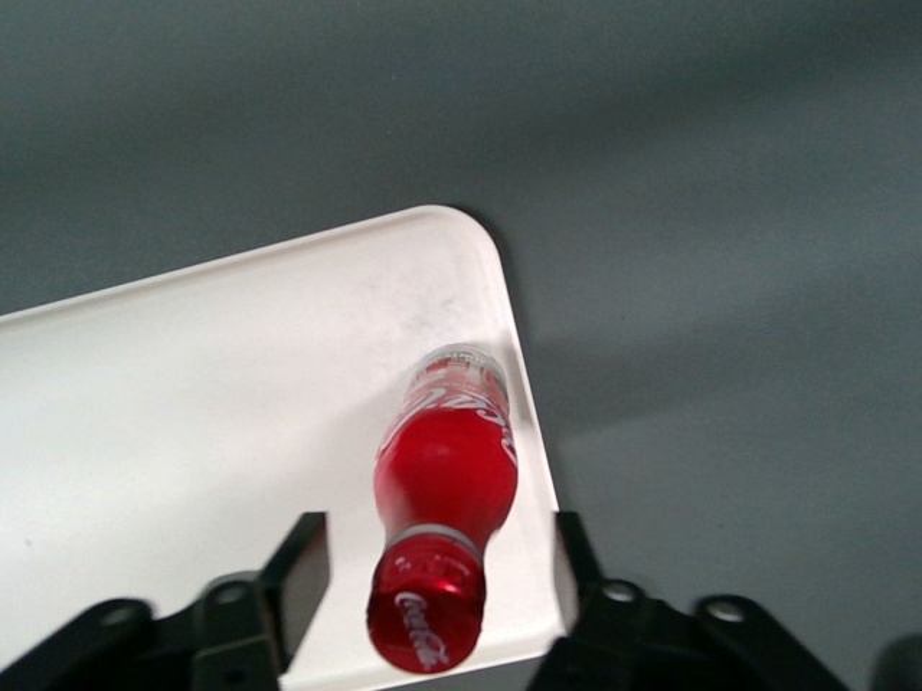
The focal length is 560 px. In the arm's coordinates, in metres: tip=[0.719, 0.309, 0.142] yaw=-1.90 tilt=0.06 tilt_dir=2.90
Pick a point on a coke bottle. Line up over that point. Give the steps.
Coke bottle: at (444, 477)
Spot straight below the gripper: (433, 536)
Gap right in the picture ≈ 0.002 m
Gap up in the picture ≈ 0.009 m
Picture right, in the arm's axes = (cos(yaw), sin(yaw)) = (cos(-1.90), sin(-1.90)) = (-0.323, -0.946)
Picture up, in the arm's axes = (-sin(yaw), cos(yaw)) = (0.946, -0.323)
Move = gap right × picture right + gap up × picture up = 0.002 × (-0.323, -0.946) + 0.009 × (0.946, -0.323) = (0.008, -0.005) m
Goal = tip + move = (0.719, 0.309) + (0.008, -0.005) = (0.727, 0.304) m
Length of the move = √(0.008² + (-0.005)²) = 0.009 m
Already lined up (within 0.02 m)? 0.009 < 0.02, so yes
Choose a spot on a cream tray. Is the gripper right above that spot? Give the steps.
Cream tray: at (218, 405)
Spot straight below the gripper: (433, 536)
Gap right in the picture ≈ -0.126 m
Gap up in the picture ≈ -0.003 m
Picture right, in the arm's axes = (cos(yaw), sin(yaw)) = (cos(-1.90), sin(-1.90)) = (-0.323, -0.946)
Picture up, in the arm's axes = (-sin(yaw), cos(yaw)) = (0.946, -0.323)
Move = gap right × picture right + gap up × picture up = -0.126 × (-0.323, -0.946) + (-0.003) × (0.946, -0.323) = (0.038, 0.120) m
Goal = tip + move = (0.719, 0.309) + (0.038, 0.120) = (0.757, 0.429) m
Length of the move = √(0.038² + 0.120²) = 0.126 m
Lined up (within 0.02 m)? 0.126 ≥ 0.02, so no
